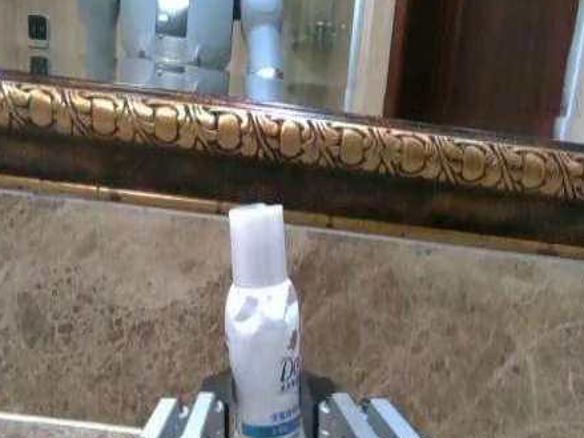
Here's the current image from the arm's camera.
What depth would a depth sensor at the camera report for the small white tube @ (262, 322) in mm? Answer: 178 millimetres
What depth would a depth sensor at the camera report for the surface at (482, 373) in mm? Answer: 321 millimetres
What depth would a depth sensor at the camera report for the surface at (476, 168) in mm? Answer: 291 millimetres
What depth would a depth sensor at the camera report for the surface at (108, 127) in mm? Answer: 264 millimetres
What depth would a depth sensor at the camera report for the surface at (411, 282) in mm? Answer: 309 millimetres
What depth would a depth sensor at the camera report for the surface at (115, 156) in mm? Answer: 274 millimetres
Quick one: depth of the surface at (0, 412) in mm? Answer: 286 millimetres
